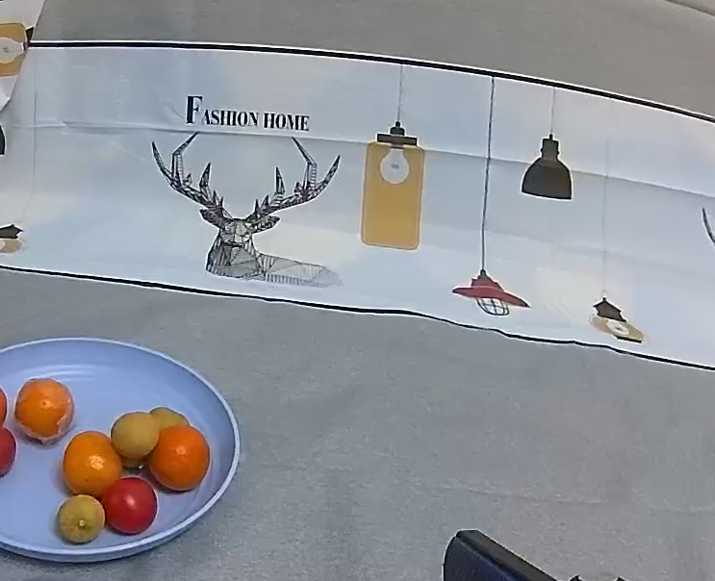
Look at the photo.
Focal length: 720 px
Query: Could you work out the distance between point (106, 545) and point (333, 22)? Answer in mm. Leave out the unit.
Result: 553
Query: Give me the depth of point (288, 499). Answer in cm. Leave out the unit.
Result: 41.7
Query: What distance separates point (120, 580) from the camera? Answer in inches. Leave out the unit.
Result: 13.1
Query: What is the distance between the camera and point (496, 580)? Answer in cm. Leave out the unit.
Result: 11.0
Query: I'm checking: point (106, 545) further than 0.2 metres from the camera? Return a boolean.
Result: true
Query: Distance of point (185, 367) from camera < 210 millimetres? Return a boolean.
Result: false
